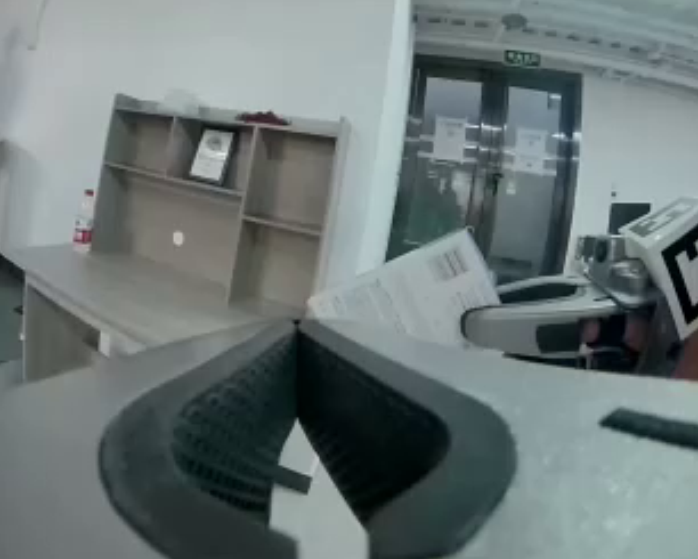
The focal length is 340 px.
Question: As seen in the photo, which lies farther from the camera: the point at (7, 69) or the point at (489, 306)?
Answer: The point at (7, 69).

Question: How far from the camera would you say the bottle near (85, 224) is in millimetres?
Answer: 983mm.

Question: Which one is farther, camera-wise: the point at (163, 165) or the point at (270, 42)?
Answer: The point at (163, 165).

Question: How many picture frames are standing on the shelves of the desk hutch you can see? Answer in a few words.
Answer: Just one frame.

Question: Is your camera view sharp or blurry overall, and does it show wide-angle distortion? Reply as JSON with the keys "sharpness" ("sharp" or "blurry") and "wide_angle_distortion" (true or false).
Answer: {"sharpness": "blurry", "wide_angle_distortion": true}

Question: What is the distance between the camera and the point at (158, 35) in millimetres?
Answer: 983mm.

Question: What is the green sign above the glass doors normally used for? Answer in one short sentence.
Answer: It shows people where the exit is.

